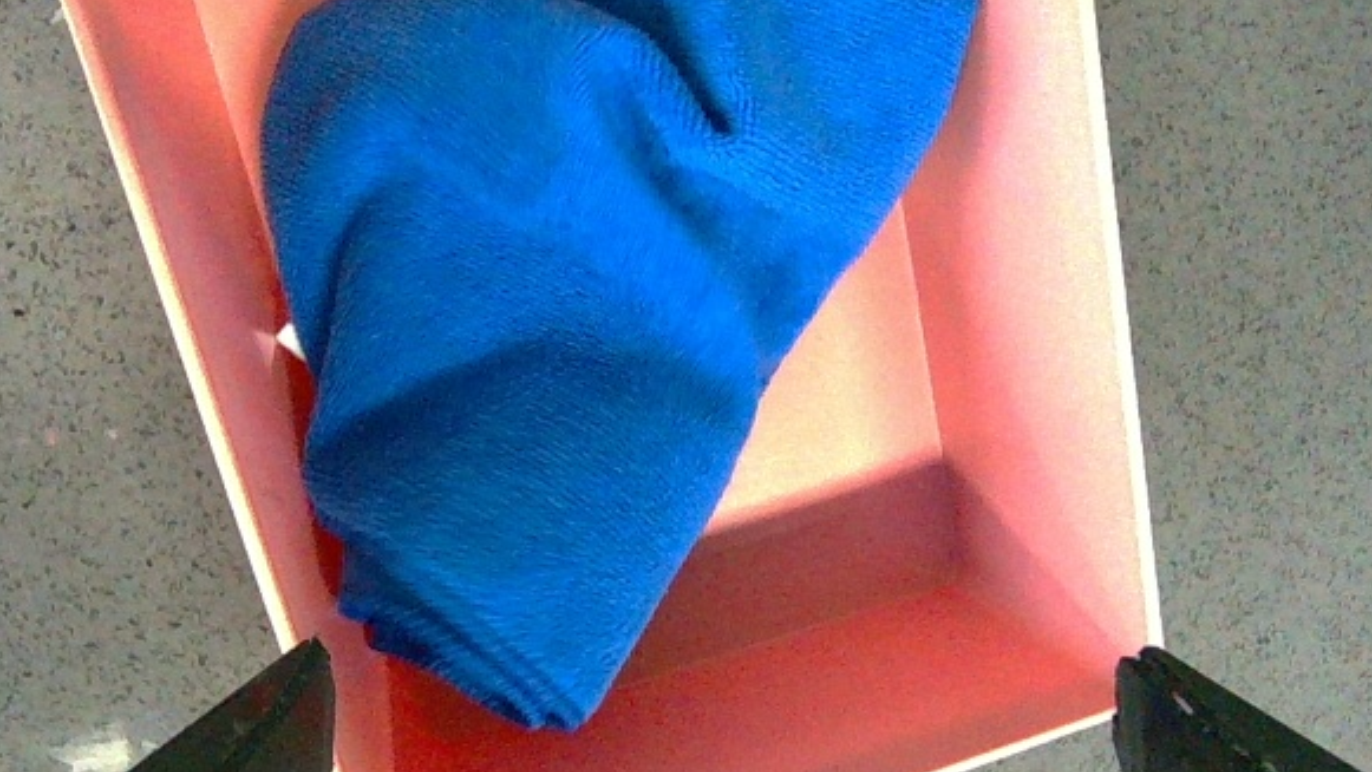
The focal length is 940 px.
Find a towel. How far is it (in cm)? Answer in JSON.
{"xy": [586, 286], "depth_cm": 24.5}
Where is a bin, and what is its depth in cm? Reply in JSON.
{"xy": [1033, 596], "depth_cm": 32.1}
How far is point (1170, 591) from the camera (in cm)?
40.7
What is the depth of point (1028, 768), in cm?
40.6
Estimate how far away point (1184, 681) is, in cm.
9.0
